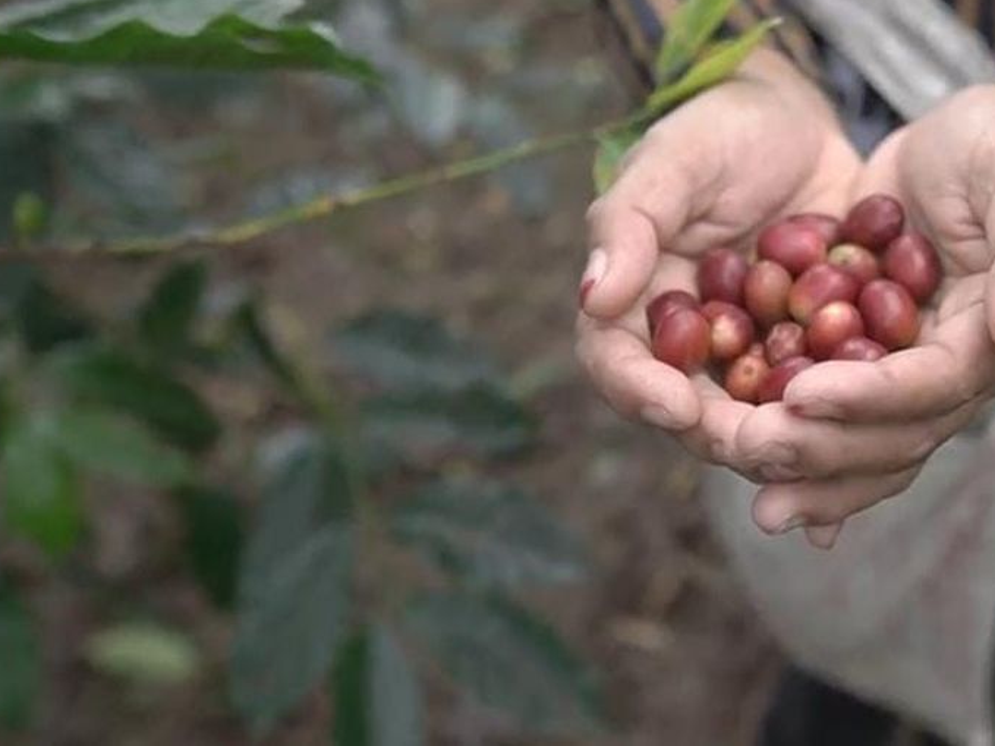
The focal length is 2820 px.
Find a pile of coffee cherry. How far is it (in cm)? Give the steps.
Pixel: (799, 299)
Edges: (655, 352), (937, 254)
Size in pixels = sqrt((937 - 655)^2 + (352 - 254)^2) = 299 px
Real size ≈ 9.6 cm
Depth = focal length * real size / size in pixels = 2820 * 9.6 / 299 = 90.5 cm
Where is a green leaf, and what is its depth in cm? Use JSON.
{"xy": [186, 35], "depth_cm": 84.4}
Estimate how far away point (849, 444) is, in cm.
83.3
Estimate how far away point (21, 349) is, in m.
1.161
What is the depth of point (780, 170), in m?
0.949
